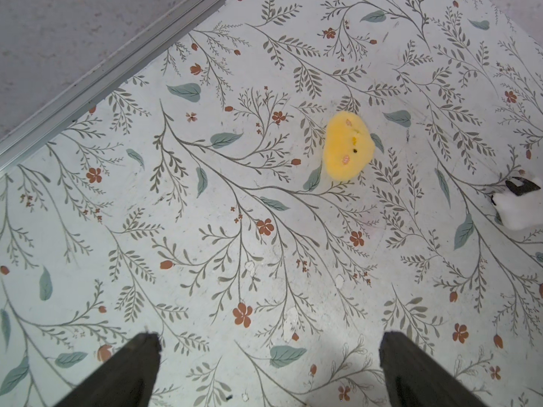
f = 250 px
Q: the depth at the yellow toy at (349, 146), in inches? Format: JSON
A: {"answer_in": 8.9}
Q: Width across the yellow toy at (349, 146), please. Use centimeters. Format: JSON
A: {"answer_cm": 4.7}
